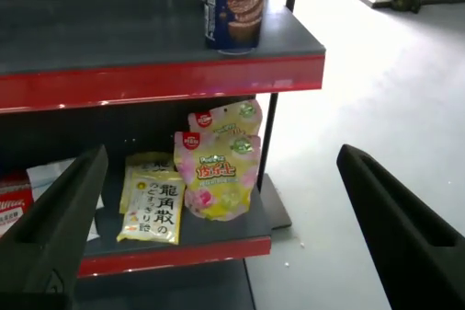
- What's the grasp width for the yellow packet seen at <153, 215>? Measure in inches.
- Best guess: 4.7 in.
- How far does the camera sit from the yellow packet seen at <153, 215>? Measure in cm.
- Close to 68.6 cm.
